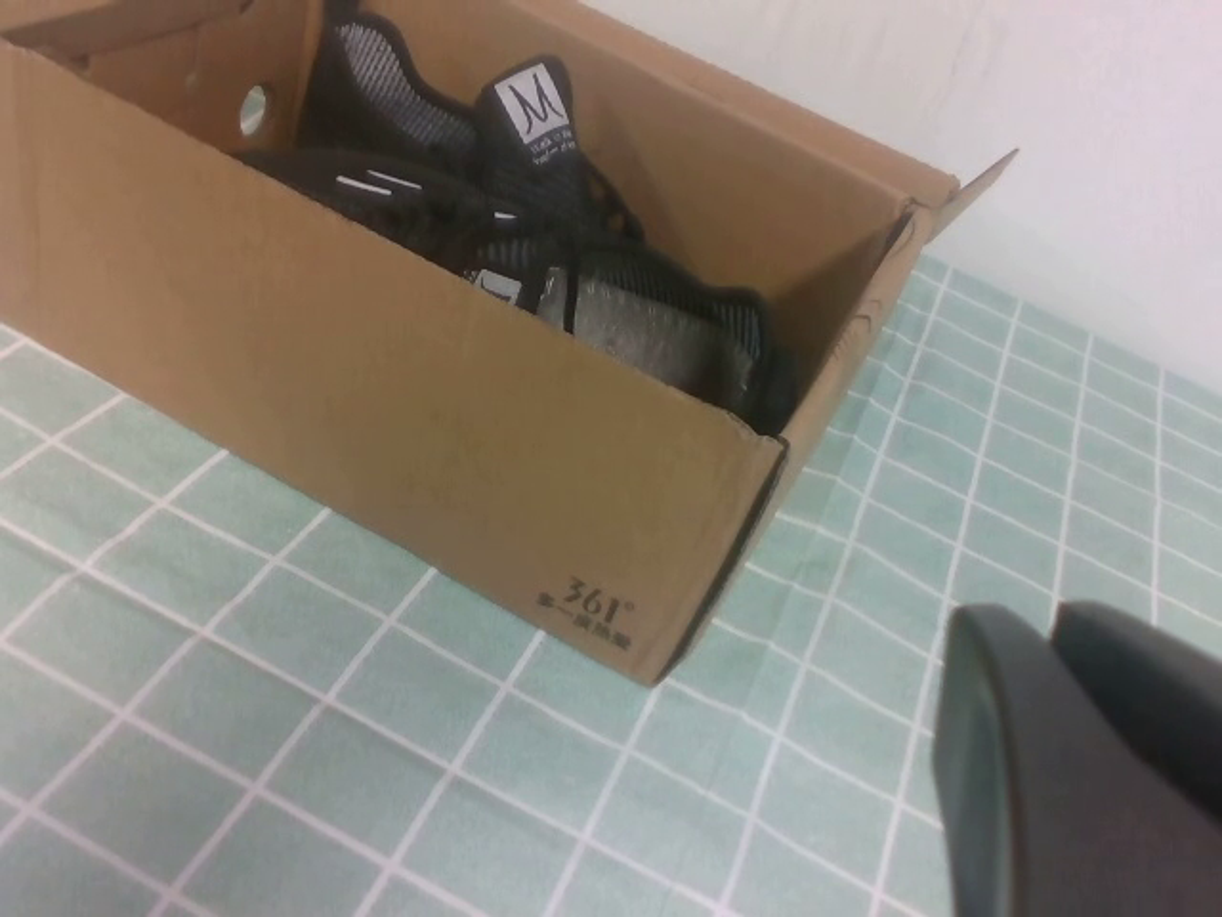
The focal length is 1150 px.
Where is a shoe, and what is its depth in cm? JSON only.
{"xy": [701, 339], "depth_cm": 46.1}
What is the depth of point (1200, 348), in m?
0.717
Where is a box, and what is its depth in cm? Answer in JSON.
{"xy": [592, 497], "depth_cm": 37.7}
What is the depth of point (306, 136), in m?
0.576
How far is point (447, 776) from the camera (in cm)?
38.6
